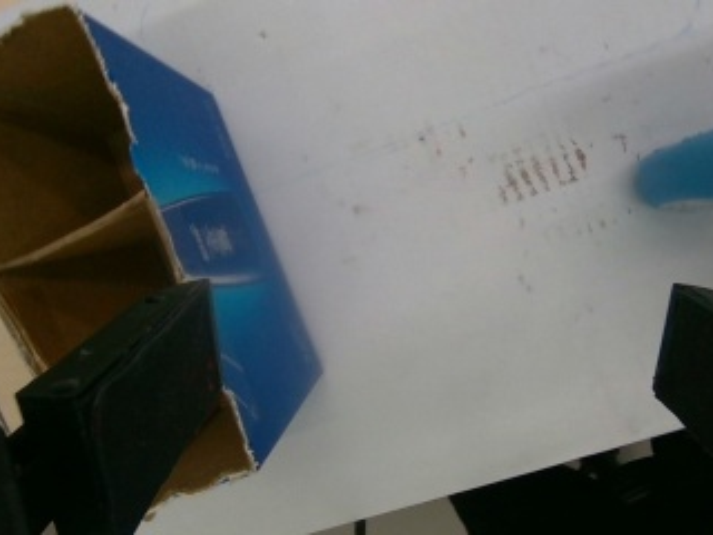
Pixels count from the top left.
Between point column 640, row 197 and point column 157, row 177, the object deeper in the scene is point column 640, row 197.
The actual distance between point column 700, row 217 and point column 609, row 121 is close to 10.5 centimeters.
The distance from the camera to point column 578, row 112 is 36.3 centimeters.
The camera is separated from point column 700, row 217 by 36.1 centimeters.
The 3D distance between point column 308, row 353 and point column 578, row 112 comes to 28.3 centimeters.
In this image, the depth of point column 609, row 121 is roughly 36.1 centimeters.
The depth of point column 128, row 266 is 36.7 centimeters.
